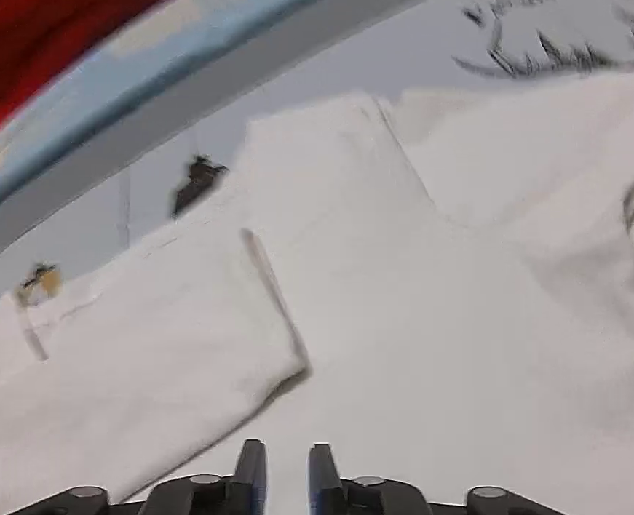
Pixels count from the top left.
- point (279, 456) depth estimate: 9.4 inches
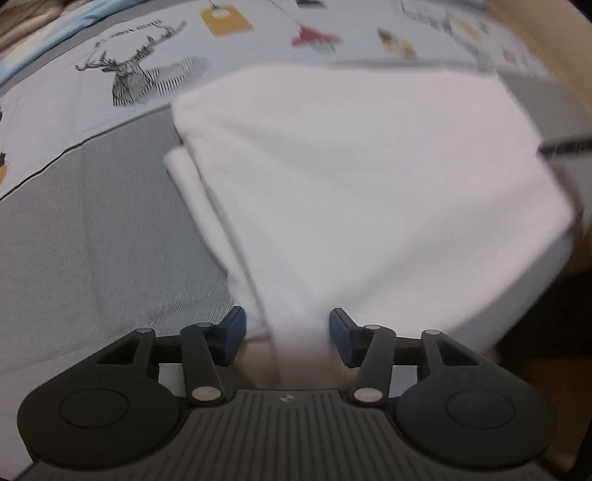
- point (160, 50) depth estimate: 10.4 inches
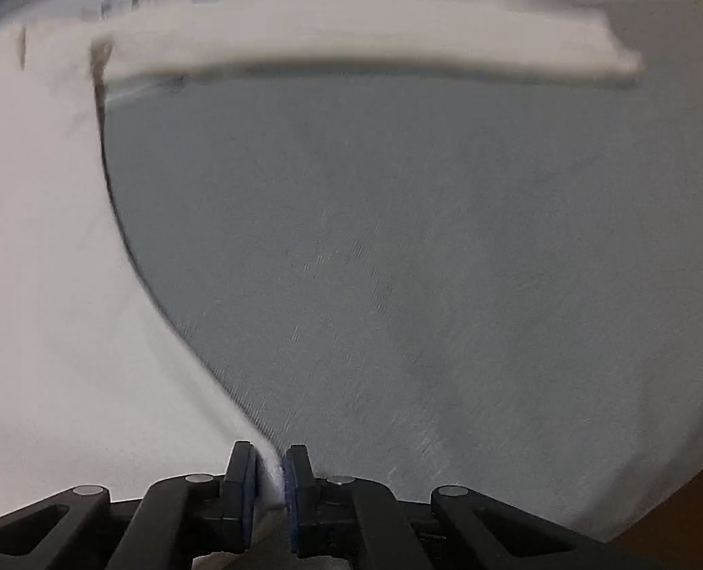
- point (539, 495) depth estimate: 7.0 inches
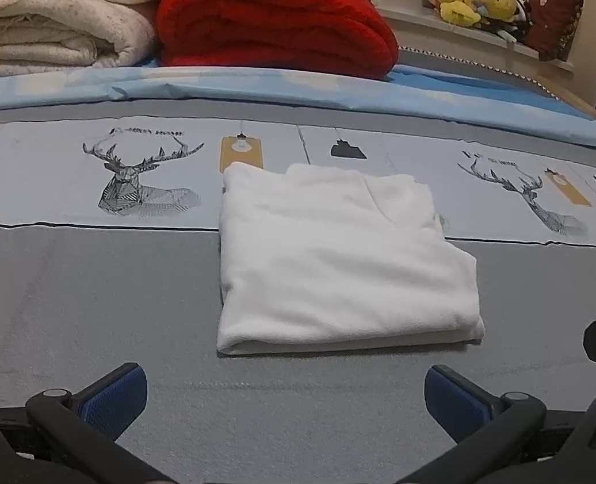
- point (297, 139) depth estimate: 26.2 inches
